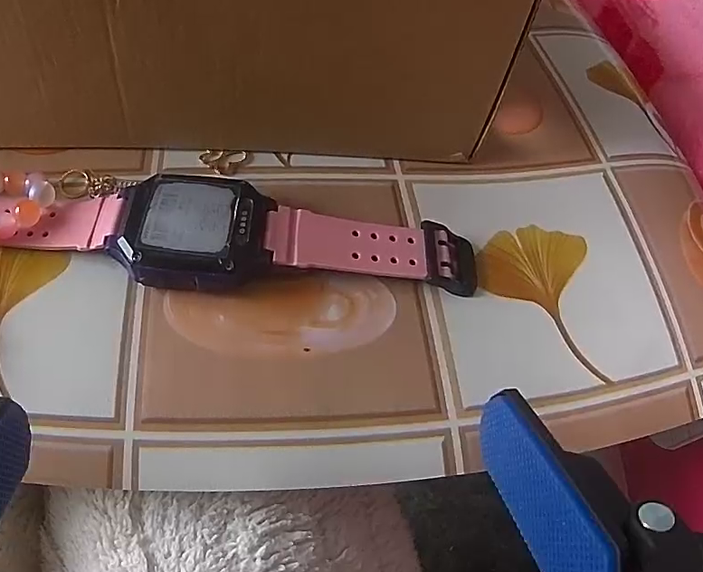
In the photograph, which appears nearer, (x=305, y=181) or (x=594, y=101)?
(x=305, y=181)

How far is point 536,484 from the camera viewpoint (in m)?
0.092

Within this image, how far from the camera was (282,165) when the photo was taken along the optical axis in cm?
21.2

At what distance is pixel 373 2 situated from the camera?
15.8 centimetres

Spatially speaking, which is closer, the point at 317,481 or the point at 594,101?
the point at 317,481

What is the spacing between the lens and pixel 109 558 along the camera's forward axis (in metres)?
0.151

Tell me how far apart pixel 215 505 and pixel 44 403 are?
0.199 ft

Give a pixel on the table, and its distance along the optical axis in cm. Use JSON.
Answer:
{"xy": [284, 375], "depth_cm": 16.8}

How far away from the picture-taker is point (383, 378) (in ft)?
0.564

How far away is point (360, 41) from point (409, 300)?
88mm

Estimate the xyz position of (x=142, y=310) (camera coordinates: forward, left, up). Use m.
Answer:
(0.170, 0.067, -0.009)

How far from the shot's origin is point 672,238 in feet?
0.706

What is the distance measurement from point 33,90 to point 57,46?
24mm

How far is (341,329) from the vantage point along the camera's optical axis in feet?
0.587

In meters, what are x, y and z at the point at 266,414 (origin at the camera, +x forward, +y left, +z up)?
(0.160, 0.024, -0.038)

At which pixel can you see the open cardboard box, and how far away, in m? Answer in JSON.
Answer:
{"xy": [157, 13], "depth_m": 0.153}

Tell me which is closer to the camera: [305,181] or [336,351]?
[336,351]

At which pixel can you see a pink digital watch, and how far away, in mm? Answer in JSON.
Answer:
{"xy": [194, 234], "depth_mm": 177}

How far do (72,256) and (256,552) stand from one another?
117 mm

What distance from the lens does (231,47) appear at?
0.552 ft
